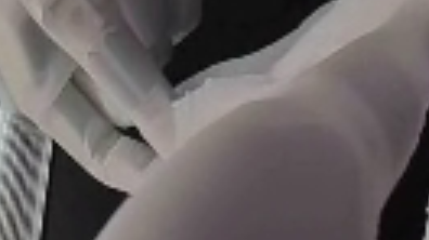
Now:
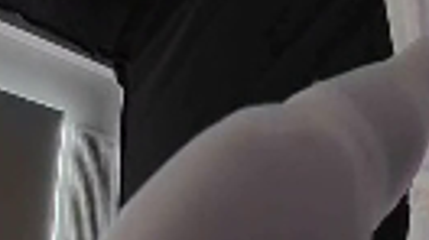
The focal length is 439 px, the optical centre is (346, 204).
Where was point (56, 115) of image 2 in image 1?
out of view
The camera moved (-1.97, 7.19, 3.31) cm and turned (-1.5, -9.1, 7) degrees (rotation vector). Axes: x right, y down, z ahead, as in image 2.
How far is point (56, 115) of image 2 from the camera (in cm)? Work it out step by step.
Same point in image 1: out of view, so can't triangulate
Estimated depth ~ 131.5 cm
